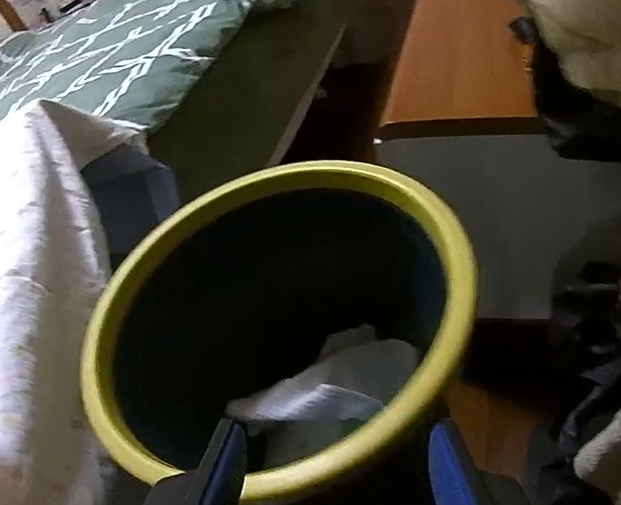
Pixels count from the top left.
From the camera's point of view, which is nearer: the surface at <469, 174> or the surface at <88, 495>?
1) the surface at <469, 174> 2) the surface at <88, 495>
2)
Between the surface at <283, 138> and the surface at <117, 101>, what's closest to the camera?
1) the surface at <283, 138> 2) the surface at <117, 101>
2)
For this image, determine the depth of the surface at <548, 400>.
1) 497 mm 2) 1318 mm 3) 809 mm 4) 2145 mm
3)
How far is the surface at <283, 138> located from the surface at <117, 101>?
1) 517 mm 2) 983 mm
1)
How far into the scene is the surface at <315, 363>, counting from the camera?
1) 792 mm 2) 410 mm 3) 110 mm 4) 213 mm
2)
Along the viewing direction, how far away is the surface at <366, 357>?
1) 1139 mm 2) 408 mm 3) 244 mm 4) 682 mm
2)
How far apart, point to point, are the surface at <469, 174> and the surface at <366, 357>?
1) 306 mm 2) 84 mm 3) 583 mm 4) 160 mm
1)
